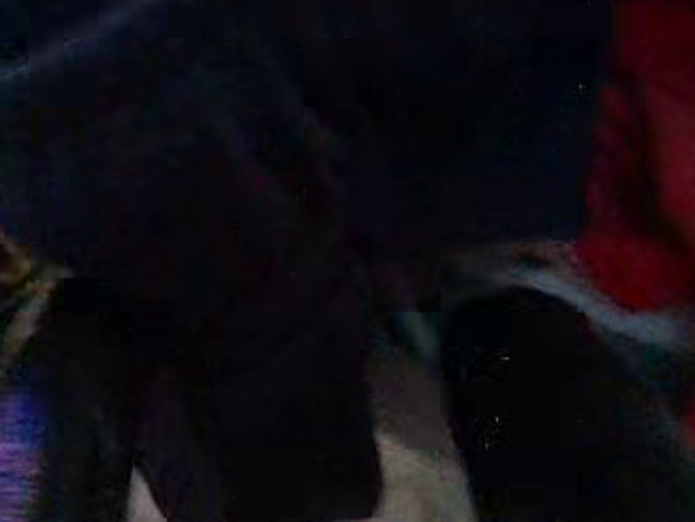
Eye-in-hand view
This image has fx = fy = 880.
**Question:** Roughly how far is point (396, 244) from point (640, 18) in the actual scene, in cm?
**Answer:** 4.0 centimetres.

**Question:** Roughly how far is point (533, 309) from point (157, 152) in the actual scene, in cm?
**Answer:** 4.6 centimetres.

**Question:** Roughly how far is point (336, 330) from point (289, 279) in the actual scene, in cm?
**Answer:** 1.0 centimetres.

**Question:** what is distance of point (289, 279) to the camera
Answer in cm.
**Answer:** 8.8 centimetres.

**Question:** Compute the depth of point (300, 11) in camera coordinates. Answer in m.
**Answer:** 0.070 metres.

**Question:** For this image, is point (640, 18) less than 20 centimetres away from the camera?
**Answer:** Yes.

